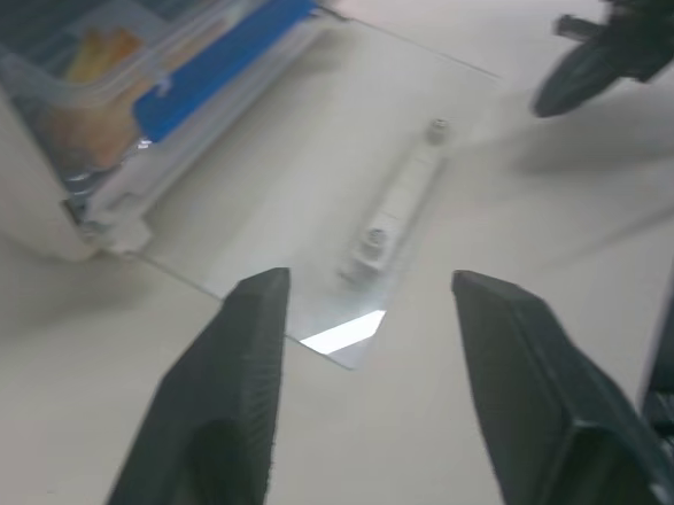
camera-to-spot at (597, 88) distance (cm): 28.5
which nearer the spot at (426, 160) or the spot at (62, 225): spot at (62, 225)
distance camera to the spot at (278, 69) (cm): 29.8
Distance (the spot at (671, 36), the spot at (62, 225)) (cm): 35.1
